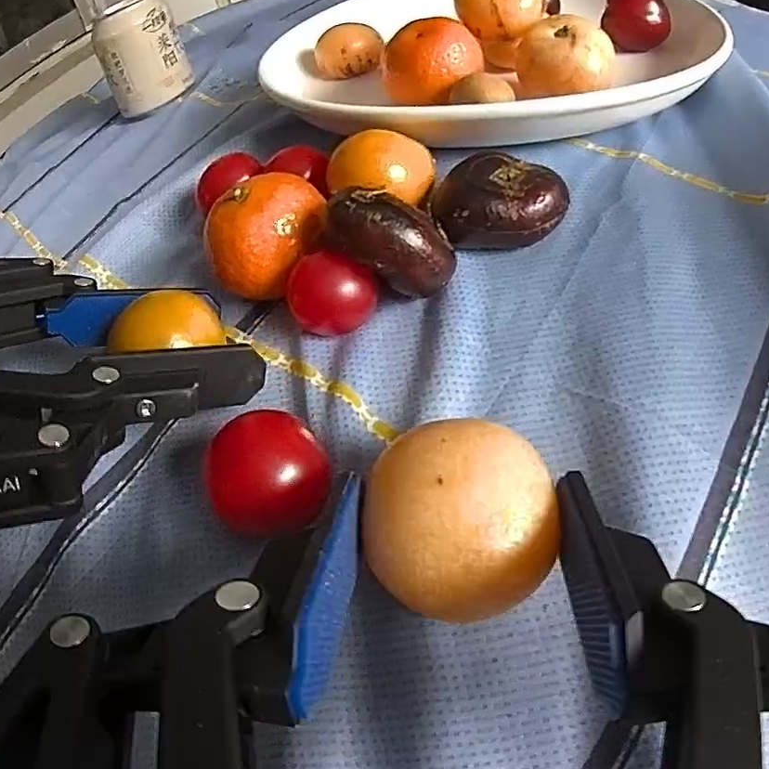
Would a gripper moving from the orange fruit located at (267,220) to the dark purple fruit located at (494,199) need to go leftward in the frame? no
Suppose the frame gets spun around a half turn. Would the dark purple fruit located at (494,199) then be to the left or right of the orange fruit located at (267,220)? left
